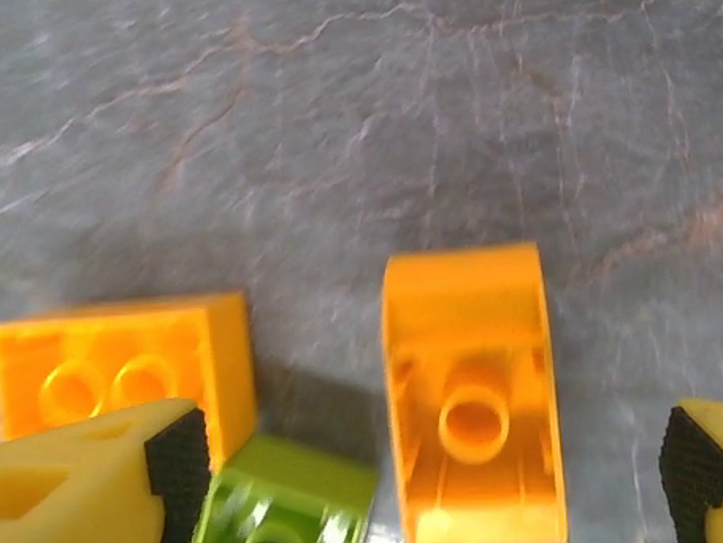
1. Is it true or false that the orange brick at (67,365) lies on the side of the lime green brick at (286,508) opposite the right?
True
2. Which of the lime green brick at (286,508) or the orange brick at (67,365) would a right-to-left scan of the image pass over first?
The lime green brick
